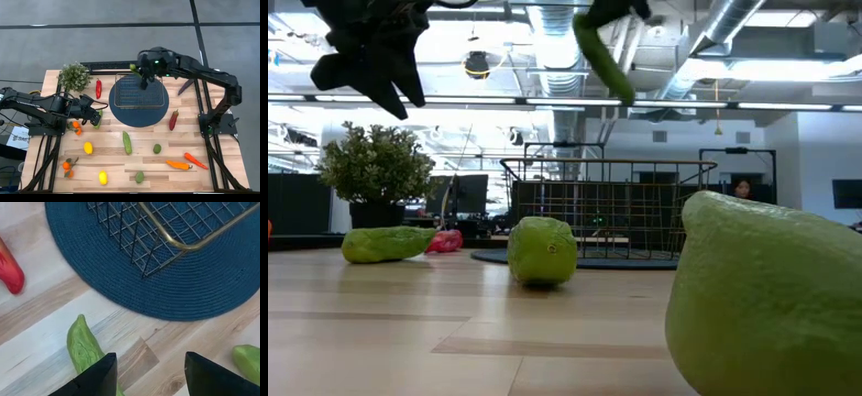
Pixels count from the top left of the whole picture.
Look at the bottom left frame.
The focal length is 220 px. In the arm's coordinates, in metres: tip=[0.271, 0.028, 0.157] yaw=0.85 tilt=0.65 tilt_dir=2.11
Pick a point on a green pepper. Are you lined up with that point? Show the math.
Green pepper: at (84, 353)
Going straight down, the gripper lands at: (108, 375)
Error right in the picture ≈ -0.031 m
Error up in the picture ≈ 0.021 m
Picture right, in the arm's axes = (cos(yaw), sin(yaw)) = (cos(0.85), sin(0.85)) = (0.660, 0.751)
Picture up, in the arm's axes = (-sin(yaw), cos(yaw)) = (-0.751, 0.660)
Move = error right · picture right + error up · picture up = -0.031 · (0.660, 0.751) + 0.021 · (-0.751, 0.660) = (-0.036, -0.009) m
New position = tip + move = (0.271, 0.028) + (-0.036, -0.009) = (0.235, 0.019) m
Length of the move = √((-0.036)² + (-0.009)²) = 0.037 m
Lined up (within 0.02 m)? 0.037 ≥ 0.02, so no
